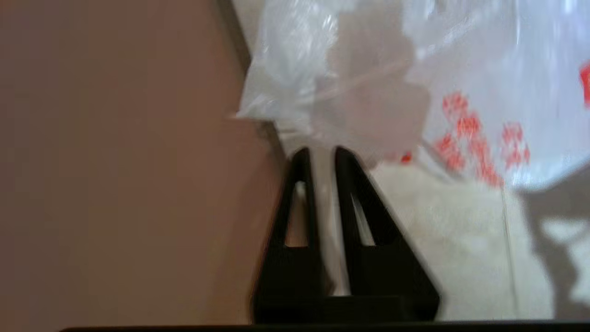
- pixel (276,80) vs pixel (71,270) nearer: pixel (71,270)
- Euclidean pixel (276,80)–pixel (567,250) (mm): 465
- pixel (71,133) ↔ pixel (330,91) distance (mm): 289
- estimated depth of pixel (330,91) (mm): 402
- pixel (562,312) / pixel (193,279) distance (mm): 537
- distance camera to pixel (193,279) (mm): 348
- pixel (71,133)/pixel (562,312) farther from lens: pixel (562,312)
- sensor-to-pixel (567,250) distance (mm): 414
